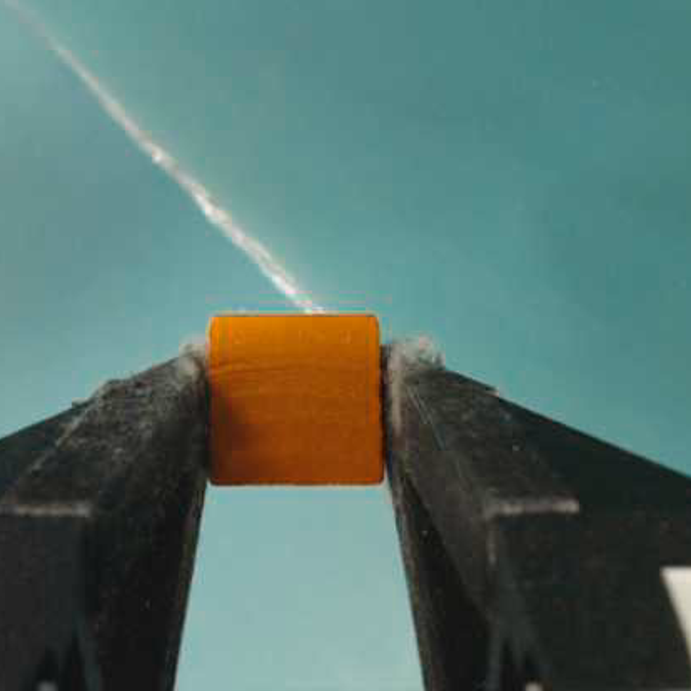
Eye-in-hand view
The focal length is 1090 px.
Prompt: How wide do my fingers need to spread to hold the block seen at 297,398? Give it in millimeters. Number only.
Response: 23

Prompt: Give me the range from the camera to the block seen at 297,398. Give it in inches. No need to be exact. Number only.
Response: 6

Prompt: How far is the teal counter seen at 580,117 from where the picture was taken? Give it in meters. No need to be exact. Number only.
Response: 0.32

